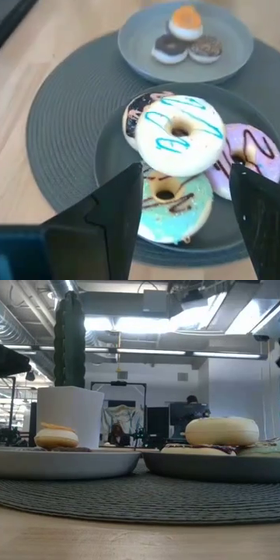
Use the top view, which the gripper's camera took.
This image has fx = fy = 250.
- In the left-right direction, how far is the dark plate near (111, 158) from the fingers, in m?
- 0.065 m left.
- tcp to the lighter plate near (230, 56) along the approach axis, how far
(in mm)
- 291 mm along the approach axis.
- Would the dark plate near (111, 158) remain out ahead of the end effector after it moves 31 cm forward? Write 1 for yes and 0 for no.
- 0
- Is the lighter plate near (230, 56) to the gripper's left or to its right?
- I'd say right.
